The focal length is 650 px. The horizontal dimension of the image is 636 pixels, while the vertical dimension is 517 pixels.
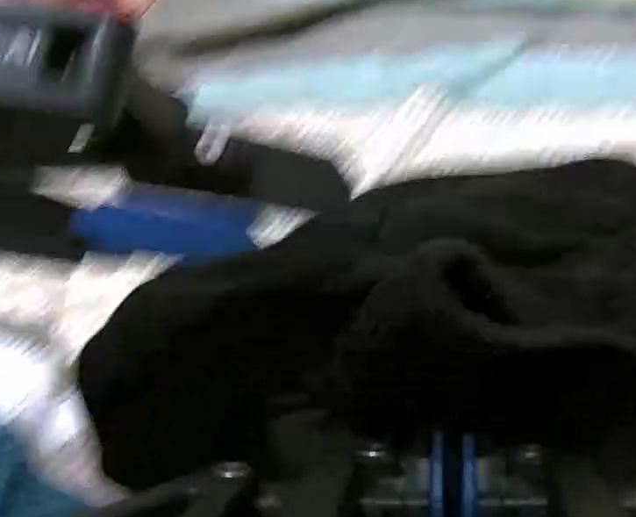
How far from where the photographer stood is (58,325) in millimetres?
374

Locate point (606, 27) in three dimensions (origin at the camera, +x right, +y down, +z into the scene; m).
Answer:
(0.227, -0.190, 0.470)

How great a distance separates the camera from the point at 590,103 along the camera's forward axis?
1.286 ft

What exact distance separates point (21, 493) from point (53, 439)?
0.111 ft

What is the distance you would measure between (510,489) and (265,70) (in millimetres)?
606

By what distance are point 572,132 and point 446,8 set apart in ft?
0.902

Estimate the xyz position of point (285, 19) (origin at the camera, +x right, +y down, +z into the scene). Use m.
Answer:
(-0.045, -0.273, 0.721)

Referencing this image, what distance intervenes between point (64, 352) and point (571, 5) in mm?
488

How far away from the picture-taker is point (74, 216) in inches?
7.82

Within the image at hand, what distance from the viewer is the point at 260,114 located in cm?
54.9

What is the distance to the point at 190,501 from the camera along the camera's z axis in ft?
0.264

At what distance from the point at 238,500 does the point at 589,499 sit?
0.149 ft

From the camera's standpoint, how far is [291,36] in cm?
70.8

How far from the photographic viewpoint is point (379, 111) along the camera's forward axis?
471mm

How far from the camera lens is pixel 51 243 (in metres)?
0.198

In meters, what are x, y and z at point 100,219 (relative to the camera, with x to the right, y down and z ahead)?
(-0.069, -0.012, 0.198)

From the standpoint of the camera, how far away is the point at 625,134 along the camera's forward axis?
0.350 m

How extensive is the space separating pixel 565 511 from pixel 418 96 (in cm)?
41.8
